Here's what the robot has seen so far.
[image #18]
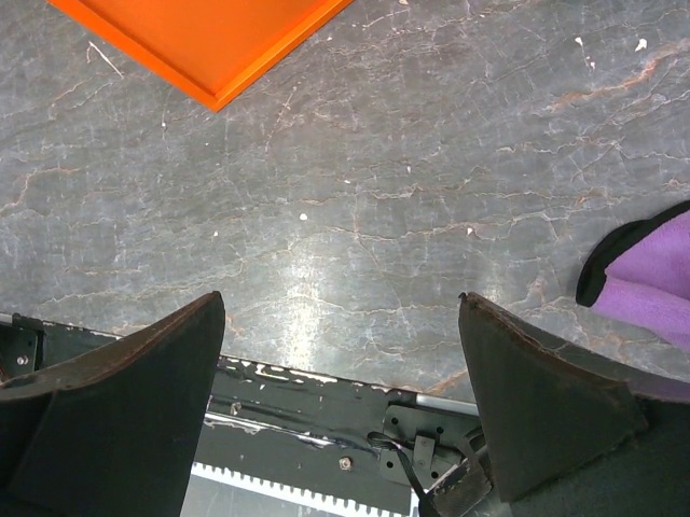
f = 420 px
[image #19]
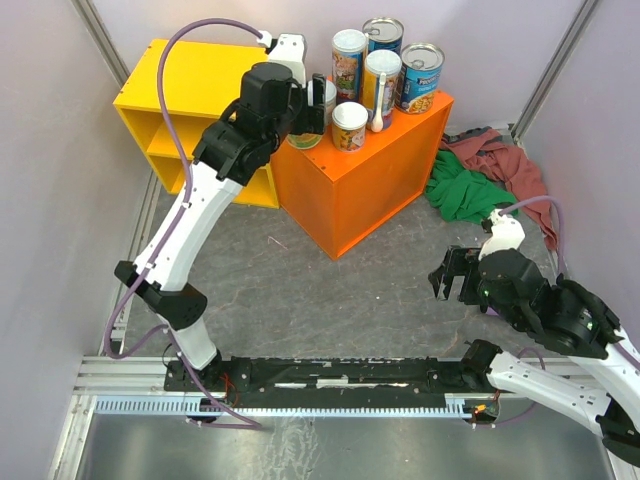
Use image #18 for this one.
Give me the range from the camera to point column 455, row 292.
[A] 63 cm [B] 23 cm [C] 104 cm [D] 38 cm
D
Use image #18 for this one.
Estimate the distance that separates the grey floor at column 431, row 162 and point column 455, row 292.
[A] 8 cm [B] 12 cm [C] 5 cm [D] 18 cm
B
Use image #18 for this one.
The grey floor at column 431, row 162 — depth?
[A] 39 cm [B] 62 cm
A
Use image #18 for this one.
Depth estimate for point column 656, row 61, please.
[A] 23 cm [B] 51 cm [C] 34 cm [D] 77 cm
C
